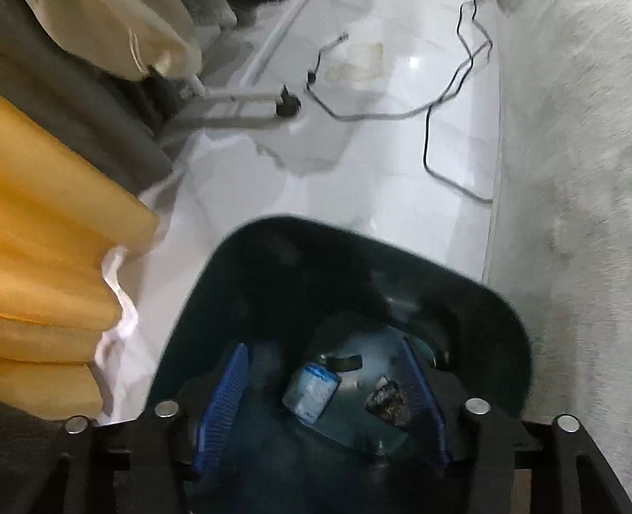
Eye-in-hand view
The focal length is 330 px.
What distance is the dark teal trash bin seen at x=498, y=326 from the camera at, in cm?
17 centimetres.
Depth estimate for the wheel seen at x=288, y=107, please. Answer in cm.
58 centimetres.
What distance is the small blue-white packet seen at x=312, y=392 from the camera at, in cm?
42 centimetres.
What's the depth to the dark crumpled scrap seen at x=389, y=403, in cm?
39 centimetres.
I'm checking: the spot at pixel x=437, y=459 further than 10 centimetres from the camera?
No.
